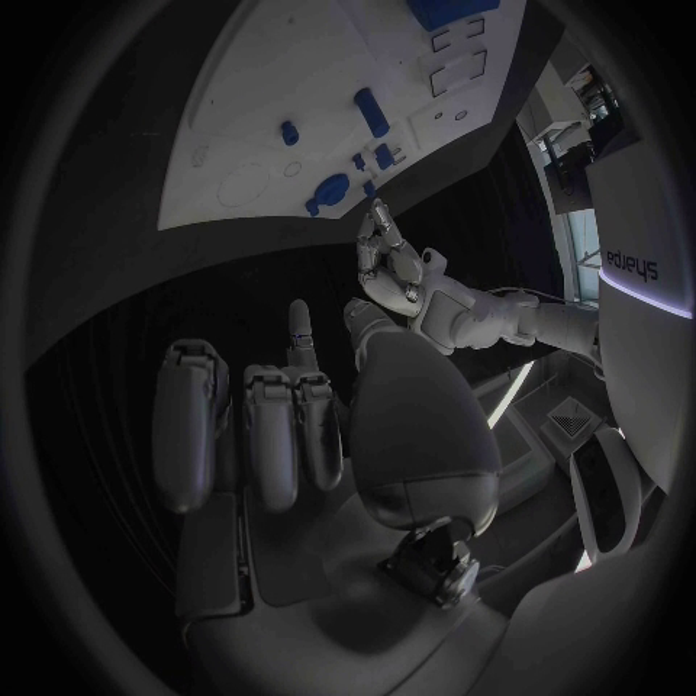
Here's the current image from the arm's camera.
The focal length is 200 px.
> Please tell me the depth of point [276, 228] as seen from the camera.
Somewhere near 0.324 m.
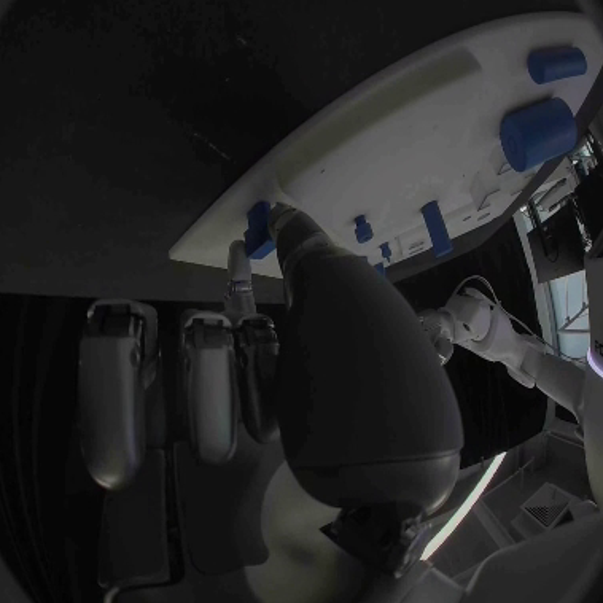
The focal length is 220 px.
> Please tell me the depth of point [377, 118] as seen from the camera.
Somewhere near 0.077 m.
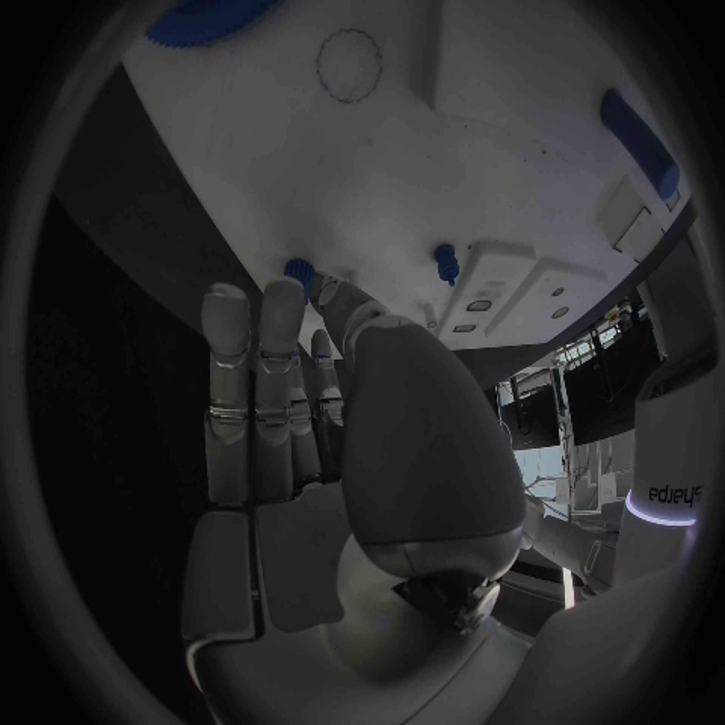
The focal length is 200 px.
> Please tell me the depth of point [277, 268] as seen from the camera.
Somewhere near 0.126 m.
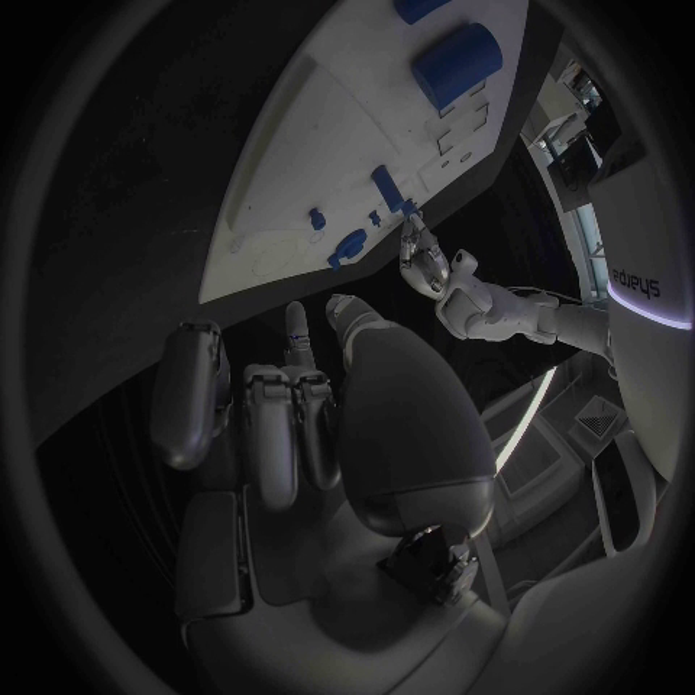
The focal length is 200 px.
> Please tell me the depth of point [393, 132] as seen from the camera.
Somewhere near 0.131 m.
